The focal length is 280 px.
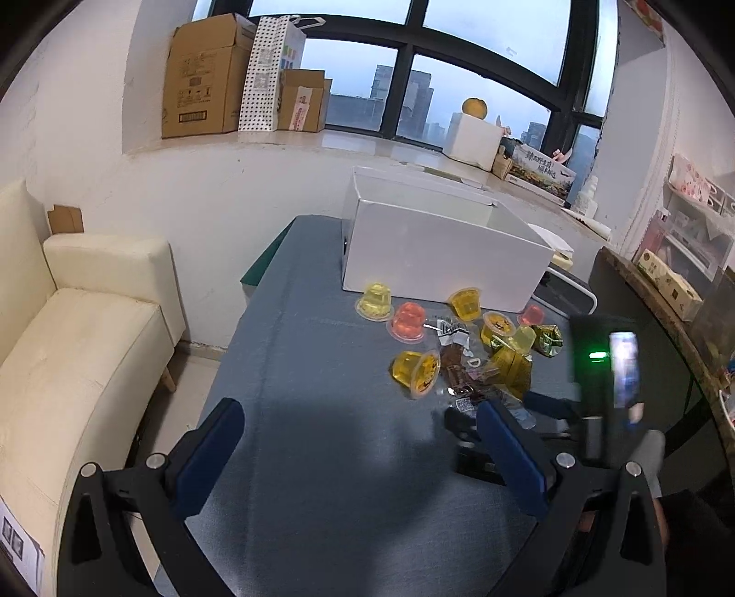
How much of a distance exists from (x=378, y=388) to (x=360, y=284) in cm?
14.2

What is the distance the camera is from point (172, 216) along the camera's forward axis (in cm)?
56.3

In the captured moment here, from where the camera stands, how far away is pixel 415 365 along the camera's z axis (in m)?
0.24

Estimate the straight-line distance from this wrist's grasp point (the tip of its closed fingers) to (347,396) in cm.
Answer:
11.4

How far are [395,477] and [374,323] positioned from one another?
0.17 m

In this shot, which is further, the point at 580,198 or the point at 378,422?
the point at 580,198

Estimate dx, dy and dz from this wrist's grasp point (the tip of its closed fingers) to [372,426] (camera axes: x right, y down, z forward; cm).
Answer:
(0.9, 5.4, 9.0)

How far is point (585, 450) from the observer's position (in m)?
0.10

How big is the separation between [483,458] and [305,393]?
0.16m

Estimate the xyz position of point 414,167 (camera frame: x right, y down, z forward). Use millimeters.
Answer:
(108, -312, 519)

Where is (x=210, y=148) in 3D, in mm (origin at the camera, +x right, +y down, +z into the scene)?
(-331, -371, 468)

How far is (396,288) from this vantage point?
35.3 centimetres

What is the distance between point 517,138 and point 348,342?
3.950 ft

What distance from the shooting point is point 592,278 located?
0.67 m

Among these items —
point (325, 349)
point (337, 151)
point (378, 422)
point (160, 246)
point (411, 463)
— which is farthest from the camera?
point (160, 246)

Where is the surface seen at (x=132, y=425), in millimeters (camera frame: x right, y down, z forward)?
(-567, 266, 486)

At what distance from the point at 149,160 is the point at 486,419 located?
0.79 metres

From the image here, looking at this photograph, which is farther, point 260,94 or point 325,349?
point 260,94

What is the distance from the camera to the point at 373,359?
0.906 feet

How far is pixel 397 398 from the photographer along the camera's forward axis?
0.25 m

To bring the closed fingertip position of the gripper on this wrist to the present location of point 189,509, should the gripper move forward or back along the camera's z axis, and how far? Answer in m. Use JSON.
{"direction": "back", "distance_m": 0.075}

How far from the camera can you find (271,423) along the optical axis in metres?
0.20

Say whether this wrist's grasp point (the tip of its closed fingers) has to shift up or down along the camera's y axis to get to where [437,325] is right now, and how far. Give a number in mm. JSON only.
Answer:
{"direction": "up", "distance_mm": 26}

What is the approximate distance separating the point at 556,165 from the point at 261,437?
1.12 meters

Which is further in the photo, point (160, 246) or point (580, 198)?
point (580, 198)

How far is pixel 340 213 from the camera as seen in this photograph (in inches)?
22.96

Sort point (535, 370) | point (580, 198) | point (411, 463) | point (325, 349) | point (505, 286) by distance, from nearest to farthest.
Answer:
point (411, 463) < point (325, 349) < point (535, 370) < point (505, 286) < point (580, 198)
